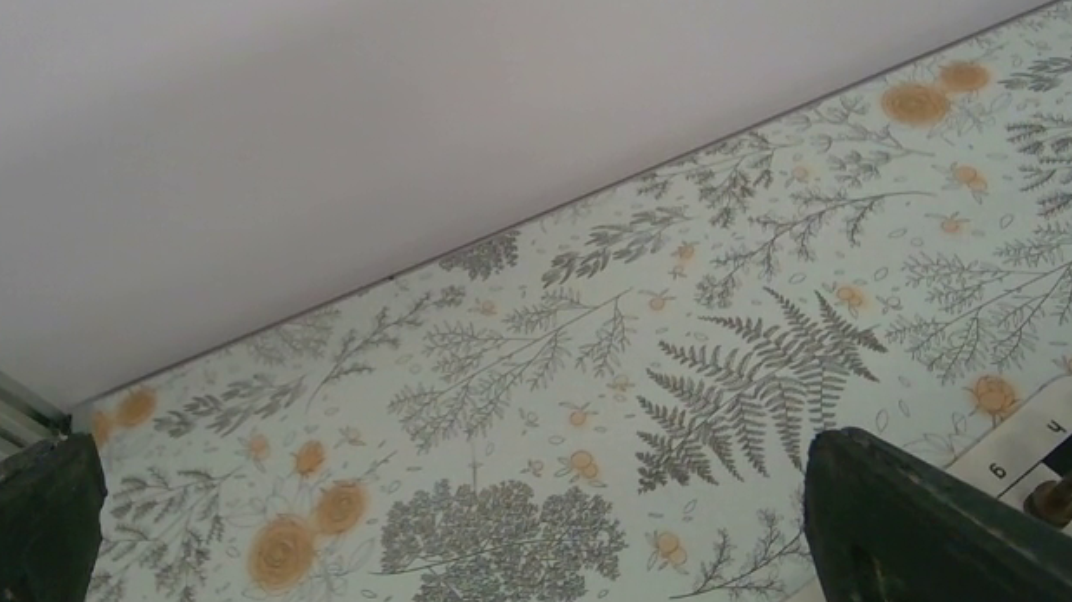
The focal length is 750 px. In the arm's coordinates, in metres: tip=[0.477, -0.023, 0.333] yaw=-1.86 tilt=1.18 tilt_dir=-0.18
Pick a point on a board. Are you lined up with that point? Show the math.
Board: pixel (1031, 448)
Going straight down, the gripper lands: below the picture
Error right in the picture ≈ 0.208 m
Error up in the picture ≈ 0.115 m
Picture right, in the arm's axes = (cos(yaw), sin(yaw)) = (cos(-1.86), sin(-1.86)) = (-0.285, -0.958)
Picture up, in the arm's axes = (-sin(yaw), cos(yaw)) = (0.958, -0.285)
Move = error right × picture right + error up × picture up = 0.208 × (-0.285, -0.958) + 0.115 × (0.958, -0.285) = (0.051, -0.232) m
Goal = tip + move = (0.477, -0.023) + (0.051, -0.232) = (0.528, -0.255) m
Distance to move = √(0.051² + (-0.232)²) = 0.238 m
Lined up (within 0.02 m)? 0.238 ≥ 0.02, so no
